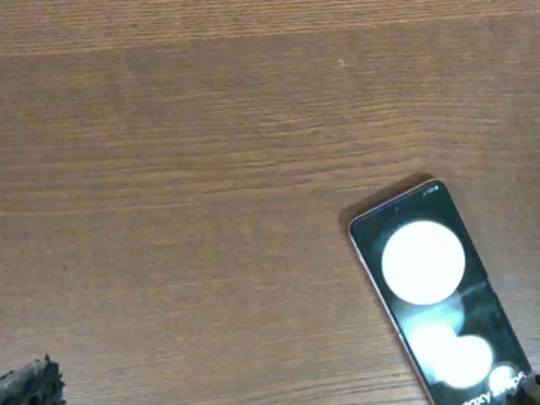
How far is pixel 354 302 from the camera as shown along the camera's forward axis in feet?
1.082

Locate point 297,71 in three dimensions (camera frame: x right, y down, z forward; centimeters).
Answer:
(1.9, -8.7, 32.7)

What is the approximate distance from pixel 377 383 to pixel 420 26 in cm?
24.6

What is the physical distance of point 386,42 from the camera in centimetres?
32.6

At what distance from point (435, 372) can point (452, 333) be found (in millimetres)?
29

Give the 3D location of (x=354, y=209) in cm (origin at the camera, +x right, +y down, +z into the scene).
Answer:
(5.8, 0.5, 32.8)

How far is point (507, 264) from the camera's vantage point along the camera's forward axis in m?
0.329

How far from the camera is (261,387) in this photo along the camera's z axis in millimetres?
331

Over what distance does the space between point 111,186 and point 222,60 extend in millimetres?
111

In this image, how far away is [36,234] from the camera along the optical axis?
0.329 metres

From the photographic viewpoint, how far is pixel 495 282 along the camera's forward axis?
1.081ft

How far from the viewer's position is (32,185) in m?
0.328

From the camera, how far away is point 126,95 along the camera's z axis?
0.327 metres

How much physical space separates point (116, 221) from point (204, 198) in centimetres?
6.0

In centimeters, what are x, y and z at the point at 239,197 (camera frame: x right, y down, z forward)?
(-2.0, -0.3, 32.8)

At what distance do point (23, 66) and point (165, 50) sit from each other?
9.2 centimetres

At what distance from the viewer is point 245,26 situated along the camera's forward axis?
12.83 inches

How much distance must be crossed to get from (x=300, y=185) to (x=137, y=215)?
0.110 m
